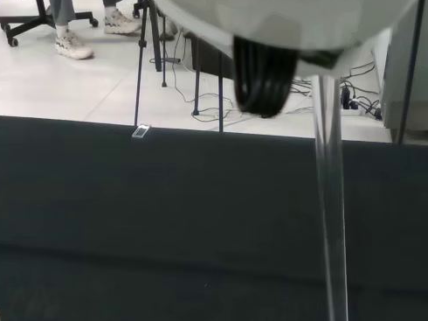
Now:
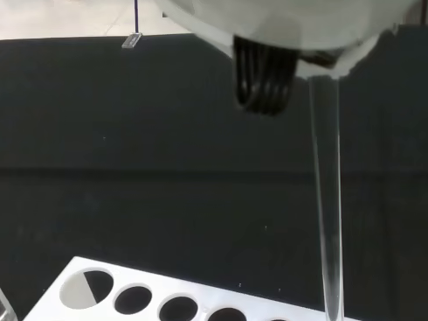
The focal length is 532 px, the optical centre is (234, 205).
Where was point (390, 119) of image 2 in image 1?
[365, 231]
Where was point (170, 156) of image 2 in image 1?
[170, 247]
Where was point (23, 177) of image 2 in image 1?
[35, 255]
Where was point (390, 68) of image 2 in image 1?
[368, 183]
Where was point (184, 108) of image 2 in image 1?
[185, 202]
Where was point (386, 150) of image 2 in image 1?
[360, 261]
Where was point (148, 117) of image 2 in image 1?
[152, 207]
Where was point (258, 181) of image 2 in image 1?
[247, 279]
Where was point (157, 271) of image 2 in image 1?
out of view
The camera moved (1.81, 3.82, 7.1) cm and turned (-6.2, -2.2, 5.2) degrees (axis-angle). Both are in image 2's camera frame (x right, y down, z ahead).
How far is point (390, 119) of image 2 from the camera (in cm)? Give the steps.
In image 1: (365, 231)
Lens distortion: small
Corrected for the turn = (365, 231) rotated by (6.2, 2.2, -5.2) degrees = (386, 160)
Parallax in y = 160 − 119 = 41 px
Pixels from centre = 160 − 205 = -45 px
Depth = (focal length × move down − pixels from centre × move ahead) ÷ parallax = (532 × 3.82 − (-45) × 7.1) ÷ 41 = (2032.24 − (-319.5)) ÷ 41 = 2351.74 ÷ 41 = 57.4 cm
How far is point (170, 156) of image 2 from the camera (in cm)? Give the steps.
In image 1: (170, 247)
Lens distortion: small
Corrected for the turn = (170, 247) rotated by (6.2, 2.2, -5.2) degrees = (192, 194)
Parallax in y = 194 − 156 = 38 px
Pixels from centre = 194 − 205 = -11 px
Depth = (focal length × move down − pixels from centre × move ahead) ÷ parallax = (532 × 3.82 − (-11) × 7.1) ÷ 38 = (2032.24 − (-78.1)) ÷ 38 = 2110.34 ÷ 38 = 55.5 cm
